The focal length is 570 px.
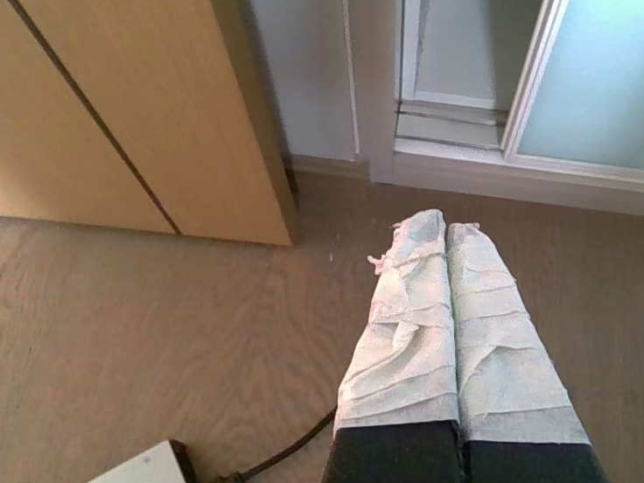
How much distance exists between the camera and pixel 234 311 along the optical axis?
2.545ft

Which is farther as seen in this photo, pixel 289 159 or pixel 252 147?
pixel 289 159

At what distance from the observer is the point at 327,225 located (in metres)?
0.821

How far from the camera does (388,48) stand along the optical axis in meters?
0.602

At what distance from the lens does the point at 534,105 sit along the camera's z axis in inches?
26.02

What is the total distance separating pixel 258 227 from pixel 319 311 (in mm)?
138

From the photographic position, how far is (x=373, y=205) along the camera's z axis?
2.722ft

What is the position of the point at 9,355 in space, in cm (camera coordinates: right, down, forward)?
(-40.4, 15.0, 78.5)

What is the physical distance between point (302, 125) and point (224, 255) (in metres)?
0.217

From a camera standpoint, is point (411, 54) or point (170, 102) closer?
point (170, 102)

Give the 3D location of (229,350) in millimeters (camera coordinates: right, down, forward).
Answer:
(-117, 142, 753)

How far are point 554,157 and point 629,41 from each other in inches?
8.72

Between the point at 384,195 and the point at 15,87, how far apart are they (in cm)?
46.9

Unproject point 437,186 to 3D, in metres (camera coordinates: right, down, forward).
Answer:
(0.171, -0.080, 0.824)

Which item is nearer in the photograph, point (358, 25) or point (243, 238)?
point (358, 25)

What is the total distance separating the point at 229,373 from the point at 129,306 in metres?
0.171

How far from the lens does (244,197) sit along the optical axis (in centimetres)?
67.7

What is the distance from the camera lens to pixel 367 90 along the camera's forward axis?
0.663 metres

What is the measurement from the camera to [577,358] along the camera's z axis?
2.291ft

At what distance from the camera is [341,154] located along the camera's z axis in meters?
0.776

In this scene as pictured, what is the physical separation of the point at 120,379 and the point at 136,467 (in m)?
0.136
